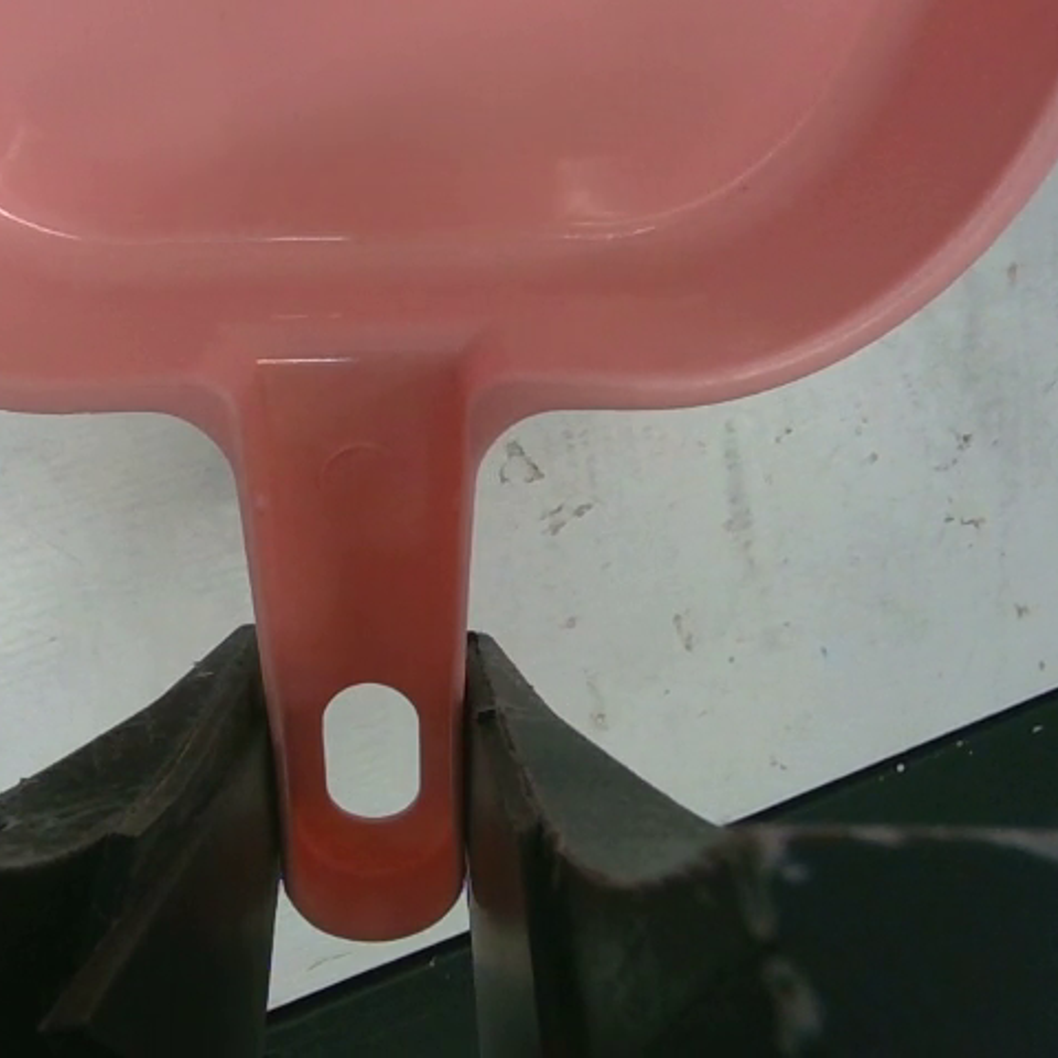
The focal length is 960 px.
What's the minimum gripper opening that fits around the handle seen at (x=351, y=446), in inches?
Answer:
0.9 in
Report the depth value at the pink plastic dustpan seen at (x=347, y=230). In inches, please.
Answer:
4.5 in
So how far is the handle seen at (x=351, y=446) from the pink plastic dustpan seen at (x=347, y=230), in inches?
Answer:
1.2 in
